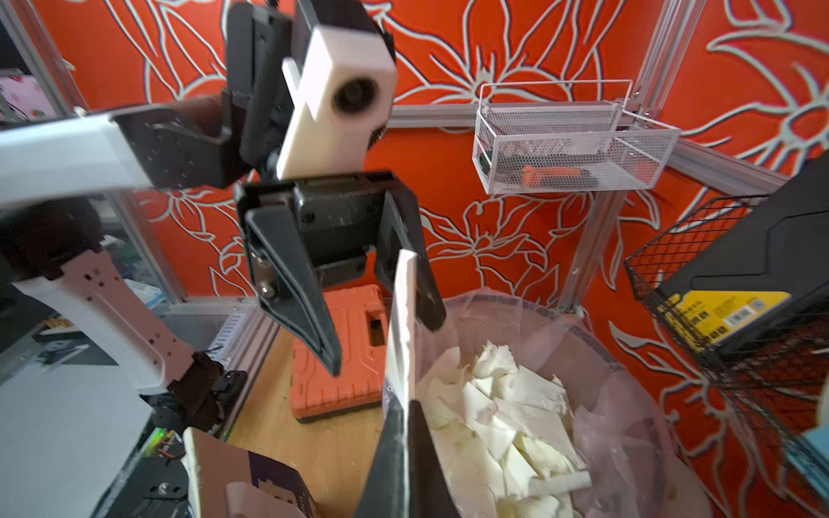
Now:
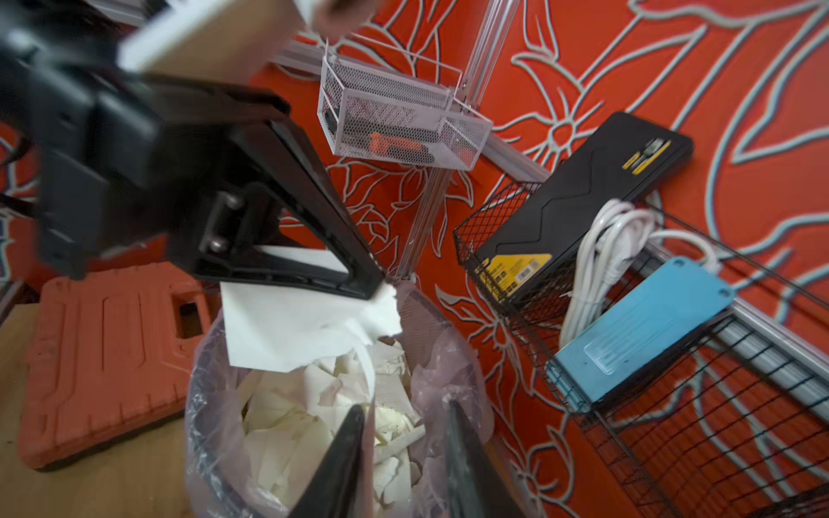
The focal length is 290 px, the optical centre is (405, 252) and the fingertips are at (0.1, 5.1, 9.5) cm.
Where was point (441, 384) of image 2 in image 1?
[611, 433]
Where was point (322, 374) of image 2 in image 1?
[478, 394]
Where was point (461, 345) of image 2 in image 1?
[637, 394]
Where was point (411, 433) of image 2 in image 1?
[572, 477]
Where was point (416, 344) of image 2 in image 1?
[580, 384]
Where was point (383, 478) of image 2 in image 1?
[541, 514]
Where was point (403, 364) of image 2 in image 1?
[564, 403]
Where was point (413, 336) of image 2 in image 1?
[576, 375]
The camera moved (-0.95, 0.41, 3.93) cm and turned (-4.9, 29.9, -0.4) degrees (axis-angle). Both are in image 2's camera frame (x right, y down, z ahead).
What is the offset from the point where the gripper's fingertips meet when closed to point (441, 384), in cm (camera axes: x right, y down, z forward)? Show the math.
Same point in image 1: (611, 433)
Lens distortion: small, but non-square pixels can throw off triangulation
Estimated depth ≈ 28.7 cm
Right of the camera ≈ 3.5 cm
Down from the camera ≈ 12.2 cm
Offset = (right, down, depth) - fingertips = (3.5, 12.2, 28.7) - (0.1, 5.1, 9.5) = (3.4, 7.1, 19.2) cm
Would closing now pinch that exact spot? no
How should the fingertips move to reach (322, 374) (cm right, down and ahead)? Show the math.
Same point in image 1: (478, 394)
Lens distortion: small
Without the rotation = (478, 394) rotated by (4.9, -29.9, 0.4) degrees = (322, 365)
Parallax in y = 365 - 374 = -9 px, too small to triangulate
Estimated depth ≈ 31.0 cm
Right of the camera ≈ -8.9 cm
Down from the camera ≈ 12.1 cm
Offset = (right, down, depth) - fingertips = (-8.9, 12.1, 31.0) - (0.1, 5.1, 9.5) = (-9.0, 7.0, 21.5) cm
Would closing now pinch that exact spot? no
